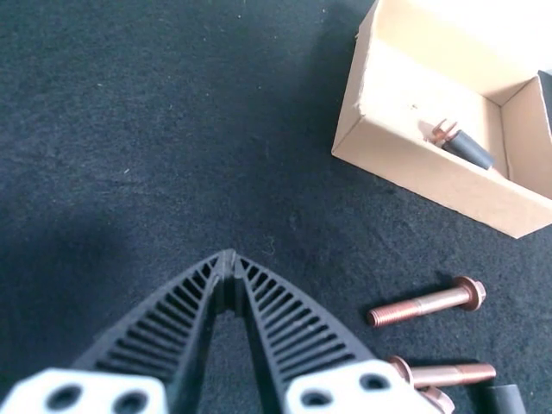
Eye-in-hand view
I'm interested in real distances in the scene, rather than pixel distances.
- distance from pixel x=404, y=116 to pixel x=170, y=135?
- 19.7 cm.
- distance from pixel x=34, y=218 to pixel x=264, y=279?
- 14.2 cm.
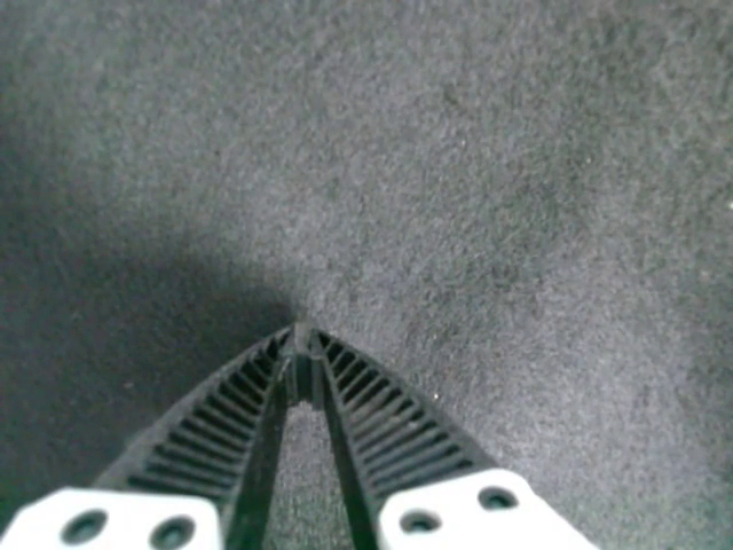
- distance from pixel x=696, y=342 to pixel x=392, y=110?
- 11.8 cm.
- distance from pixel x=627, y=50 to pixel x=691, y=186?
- 4.5 cm.
